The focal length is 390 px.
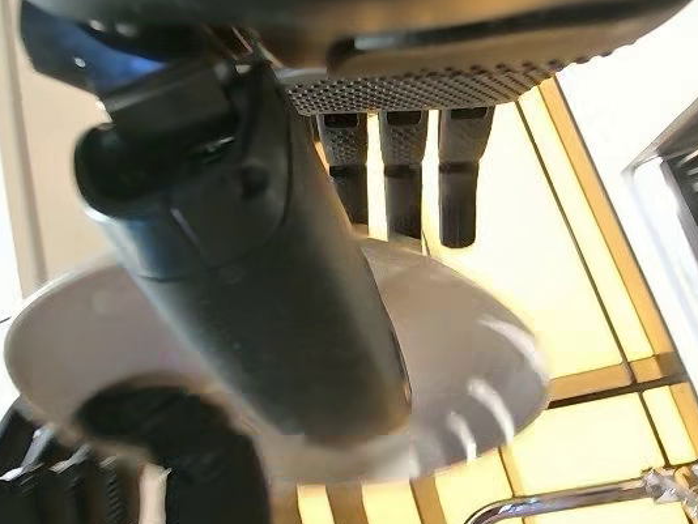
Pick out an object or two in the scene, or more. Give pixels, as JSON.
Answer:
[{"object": "curved tap", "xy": [577, 501]}]

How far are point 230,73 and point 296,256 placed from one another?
0.086 feet

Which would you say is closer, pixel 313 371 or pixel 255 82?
pixel 255 82

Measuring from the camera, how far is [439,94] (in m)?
0.080

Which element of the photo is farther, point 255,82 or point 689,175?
point 689,175

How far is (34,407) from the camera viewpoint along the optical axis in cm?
12.6

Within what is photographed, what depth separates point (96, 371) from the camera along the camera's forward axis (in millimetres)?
124

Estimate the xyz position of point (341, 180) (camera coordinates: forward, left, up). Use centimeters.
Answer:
(14.5, 0.2, 3.0)

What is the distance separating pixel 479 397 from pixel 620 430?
1.841 ft

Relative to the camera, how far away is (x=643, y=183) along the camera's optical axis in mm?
457

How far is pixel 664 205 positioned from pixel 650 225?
28 mm

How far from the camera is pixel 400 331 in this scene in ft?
0.412

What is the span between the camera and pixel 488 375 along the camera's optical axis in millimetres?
144

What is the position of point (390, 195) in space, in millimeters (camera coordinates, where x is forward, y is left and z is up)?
(160, -17, 27)

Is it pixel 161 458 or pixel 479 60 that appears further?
pixel 161 458

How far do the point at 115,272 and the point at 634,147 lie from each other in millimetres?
524

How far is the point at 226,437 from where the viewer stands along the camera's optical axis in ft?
0.361

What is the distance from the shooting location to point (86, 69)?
5.0 cm
